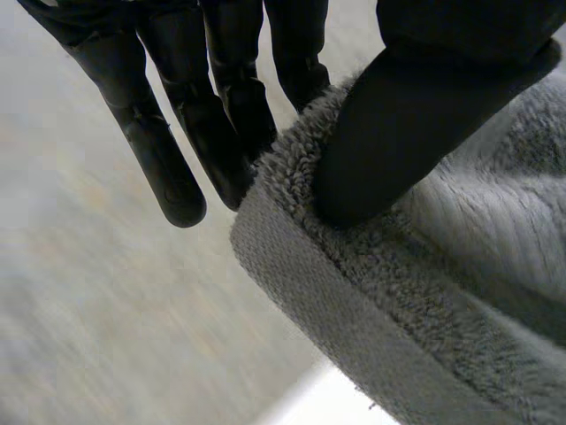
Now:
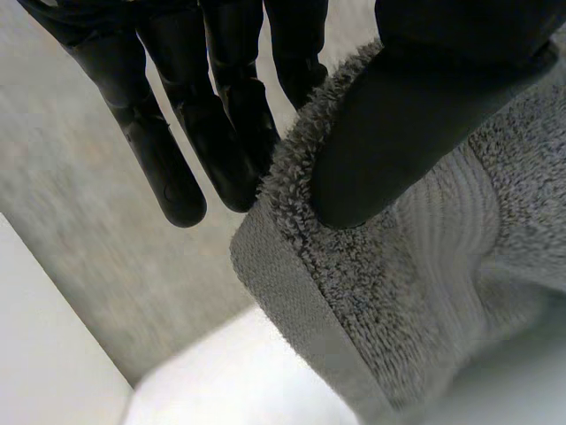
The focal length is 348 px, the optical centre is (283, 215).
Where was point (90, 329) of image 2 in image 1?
out of view
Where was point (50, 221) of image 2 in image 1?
[0, 351]
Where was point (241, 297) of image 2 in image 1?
[259, 406]
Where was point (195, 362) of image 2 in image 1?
out of view
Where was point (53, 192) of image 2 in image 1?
[2, 311]
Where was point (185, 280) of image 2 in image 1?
[185, 396]
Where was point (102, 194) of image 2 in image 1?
[68, 303]
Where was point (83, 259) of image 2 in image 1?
[48, 394]
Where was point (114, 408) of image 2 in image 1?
out of view
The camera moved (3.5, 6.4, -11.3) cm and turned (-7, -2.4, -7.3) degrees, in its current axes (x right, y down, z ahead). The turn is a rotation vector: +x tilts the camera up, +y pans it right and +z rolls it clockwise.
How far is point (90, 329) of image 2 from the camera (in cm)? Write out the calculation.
Same point in image 1: out of view, so can't triangulate
Estimated depth ≈ 63.4 cm
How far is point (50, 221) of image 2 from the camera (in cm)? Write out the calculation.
Same point in image 1: (0, 351)
Lens distortion: small
Without the rotation = (0, 351) rotated by (7, 2.4, 7.3) degrees = (21, 267)
Parallax in y = 267 - 221 = 46 px
Pixels from centre = 267 - 215 = 52 px
Depth = (focal length * move down - pixels from centre * move ahead) / parallax = (348 * 6.4 - 52 * (-11.3)) / 46 = (2227.2 - (-587.6)) / 46 = 2814.8 / 46 = 61.2 cm
